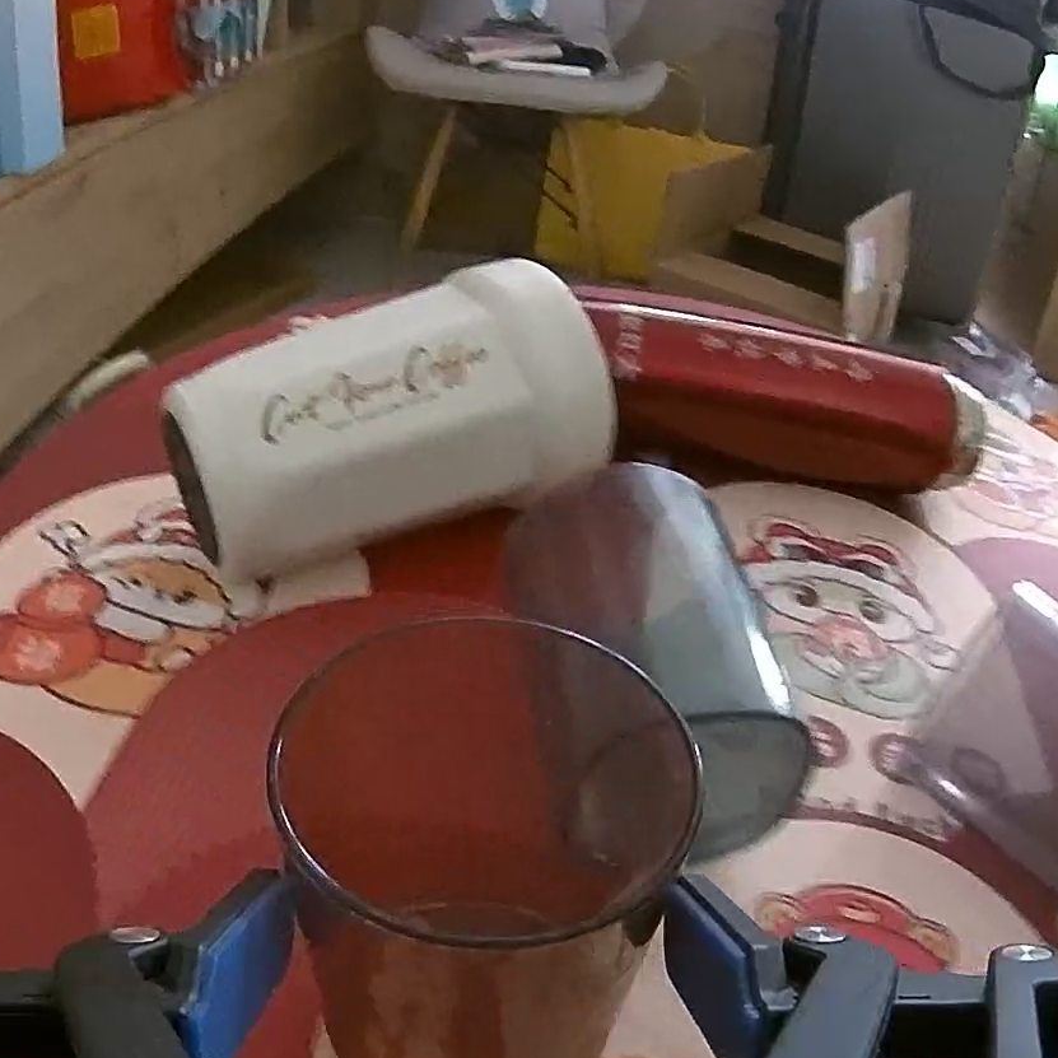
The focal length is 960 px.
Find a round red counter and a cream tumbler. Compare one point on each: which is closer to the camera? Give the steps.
Round red counter: at (5, 810), depth ≈ 23.7 cm
Cream tumbler: at (386, 418), depth ≈ 27.8 cm
Depths: 23.7 < 27.8
Closer: round red counter
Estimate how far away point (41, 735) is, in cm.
25.8
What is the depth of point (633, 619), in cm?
22.1
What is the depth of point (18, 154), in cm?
67.9
